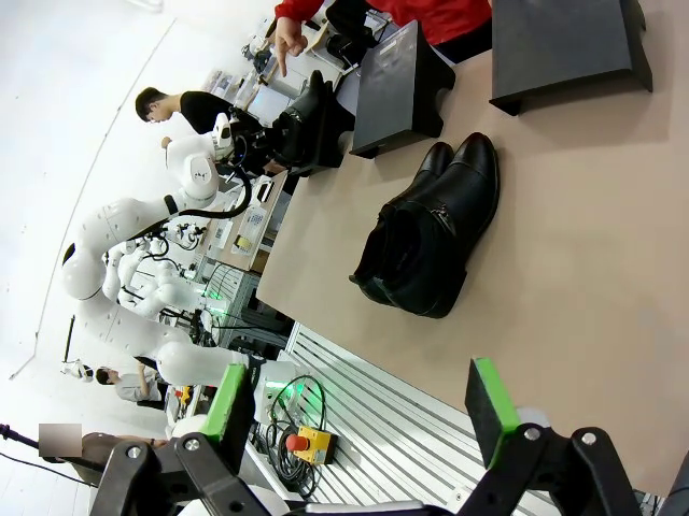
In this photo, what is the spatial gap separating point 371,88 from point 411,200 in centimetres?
39.2

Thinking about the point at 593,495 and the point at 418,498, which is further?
the point at 418,498

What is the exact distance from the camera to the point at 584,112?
1.280 feet

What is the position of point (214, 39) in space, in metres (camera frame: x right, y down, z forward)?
(-1.630, -2.830, 4.084)

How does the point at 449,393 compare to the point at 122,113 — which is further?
the point at 122,113

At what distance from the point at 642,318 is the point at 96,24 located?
17.766 ft

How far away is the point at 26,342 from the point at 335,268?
4387 mm

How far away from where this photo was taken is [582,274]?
34.1 centimetres

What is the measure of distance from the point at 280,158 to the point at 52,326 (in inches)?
156.73

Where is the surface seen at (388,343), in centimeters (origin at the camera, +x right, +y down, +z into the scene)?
(6.4, 11.7, 57.5)

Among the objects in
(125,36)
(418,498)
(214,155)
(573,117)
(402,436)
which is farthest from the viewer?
(125,36)

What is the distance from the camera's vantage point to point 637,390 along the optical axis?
0.251 meters

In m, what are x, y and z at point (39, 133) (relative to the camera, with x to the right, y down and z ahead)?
(-3.428, -1.480, 3.194)

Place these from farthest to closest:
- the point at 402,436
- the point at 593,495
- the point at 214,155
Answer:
the point at 214,155 > the point at 402,436 > the point at 593,495

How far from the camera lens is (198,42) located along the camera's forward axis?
3994mm

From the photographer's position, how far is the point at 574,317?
33.4cm

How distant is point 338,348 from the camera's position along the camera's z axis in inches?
37.99

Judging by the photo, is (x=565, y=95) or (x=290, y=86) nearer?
(x=565, y=95)

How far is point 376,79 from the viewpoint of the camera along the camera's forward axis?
0.740m

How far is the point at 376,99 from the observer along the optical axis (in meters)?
0.736

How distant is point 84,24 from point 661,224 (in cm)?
543.8

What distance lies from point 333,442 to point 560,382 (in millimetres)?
624

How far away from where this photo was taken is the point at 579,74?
332mm
